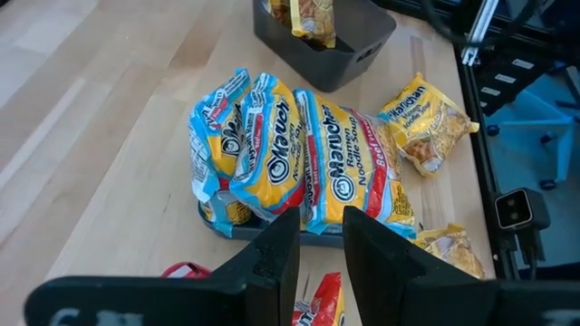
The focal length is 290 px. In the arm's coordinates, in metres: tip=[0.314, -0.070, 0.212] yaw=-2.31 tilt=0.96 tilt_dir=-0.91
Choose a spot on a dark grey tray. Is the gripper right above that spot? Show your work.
Dark grey tray: pixel (246, 231)
Where the gripper would land: (251, 305)
Offset right in the image ≈ -0.014 m
Offset up in the image ≈ 0.054 m
Image right, in the arm's axes = (cos(yaw), sin(yaw)) = (cos(-2.31), sin(-2.31)) = (-0.674, -0.739)
Image up, in the arm's axes = (-sin(yaw), cos(yaw)) = (0.739, -0.674)
Move = offset right · image right + offset up · image up = -0.014 · (-0.674, -0.739) + 0.054 · (0.739, -0.674) = (0.049, -0.026) m
Target = tip + move = (0.314, -0.070) + (0.049, -0.026) = (0.363, -0.096) m
Length of the move = √(0.049² + (-0.026)²) = 0.055 m
Lined up (within 0.02 m)? 0.055 ≥ 0.02, so no
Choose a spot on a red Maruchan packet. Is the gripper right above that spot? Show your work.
Red Maruchan packet: pixel (321, 312)
Where the gripper would land: (251, 305)
Offset right in the image ≈ 0.024 m
Offset up in the image ≈ -0.022 m
Image right, in the arm's axes = (cos(yaw), sin(yaw)) = (cos(-2.31), sin(-2.31)) = (-0.674, -0.739)
Image up, in the arm's axes = (-sin(yaw), cos(yaw)) = (0.739, -0.674)
Move = offset right · image right + offset up · image up = 0.024 · (-0.674, -0.739) + (-0.022) · (0.739, -0.674) = (-0.032, -0.003) m
Target = tip + move = (0.314, -0.070) + (-0.032, -0.003) = (0.282, -0.073) m
Length of the move = √((-0.032)² + (-0.003)²) = 0.032 m
Lined up (within 0.02 m)? 0.032 ≥ 0.02, so no
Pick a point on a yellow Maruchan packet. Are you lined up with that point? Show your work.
Yellow Maruchan packet: pixel (428, 120)
Where the gripper would land: (251, 305)
Offset right in the image ≈ 0.219 m
Offset up in the image ≈ 0.235 m
Image right, in the arm's axes = (cos(yaw), sin(yaw)) = (cos(-2.31), sin(-2.31)) = (-0.674, -0.739)
Image up, in the arm's axes = (-sin(yaw), cos(yaw)) = (0.739, -0.674)
Move = offset right · image right + offset up · image up = 0.219 · (-0.674, -0.739) + 0.235 · (0.739, -0.674) = (0.026, -0.320) m
Target = tip + move = (0.314, -0.070) + (0.026, -0.320) = (0.340, -0.390) m
Length of the move = √(0.026² + (-0.320)²) = 0.321 m
Lined up (within 0.02 m)? 0.321 ≥ 0.02, so no
